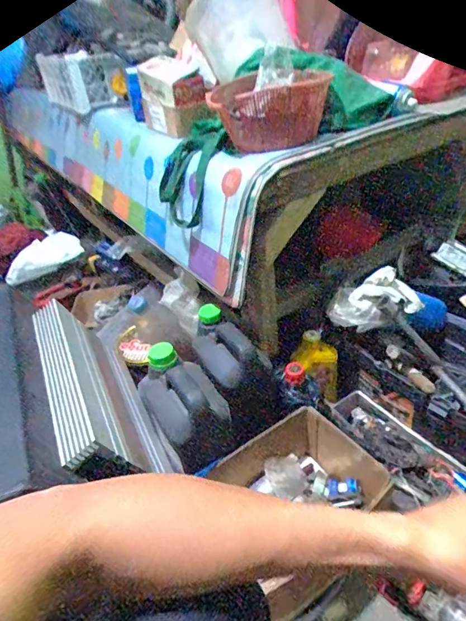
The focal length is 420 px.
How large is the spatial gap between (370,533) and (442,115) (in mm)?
811

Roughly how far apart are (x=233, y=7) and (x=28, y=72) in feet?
2.874

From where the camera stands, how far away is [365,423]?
3.009ft

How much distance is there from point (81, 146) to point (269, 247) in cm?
76.9

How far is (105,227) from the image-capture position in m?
1.484

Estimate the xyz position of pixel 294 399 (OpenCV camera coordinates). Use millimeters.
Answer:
(120, 175, 828)

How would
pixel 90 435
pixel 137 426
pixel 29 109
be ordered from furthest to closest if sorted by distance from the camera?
pixel 29 109, pixel 137 426, pixel 90 435

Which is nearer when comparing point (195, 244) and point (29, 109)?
point (195, 244)

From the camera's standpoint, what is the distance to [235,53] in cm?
95.5

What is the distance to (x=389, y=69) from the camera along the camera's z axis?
2.871 feet

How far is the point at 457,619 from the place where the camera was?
2.098 ft

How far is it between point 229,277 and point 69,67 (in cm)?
78.0

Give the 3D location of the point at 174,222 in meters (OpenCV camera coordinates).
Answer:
(-0.117, -0.175, 0.838)

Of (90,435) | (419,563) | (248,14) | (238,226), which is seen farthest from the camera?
(248,14)

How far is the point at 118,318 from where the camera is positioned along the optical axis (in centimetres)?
122.7

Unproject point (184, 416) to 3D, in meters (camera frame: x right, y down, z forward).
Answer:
(-0.082, 0.181, 0.719)

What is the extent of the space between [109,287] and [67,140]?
18.91 inches

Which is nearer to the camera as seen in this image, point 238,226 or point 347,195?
point 238,226

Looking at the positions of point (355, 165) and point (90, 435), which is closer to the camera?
point (90, 435)

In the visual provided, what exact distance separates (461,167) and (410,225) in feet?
0.534

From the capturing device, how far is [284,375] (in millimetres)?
843

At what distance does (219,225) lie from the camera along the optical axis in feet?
2.392

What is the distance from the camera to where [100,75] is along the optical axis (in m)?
1.131
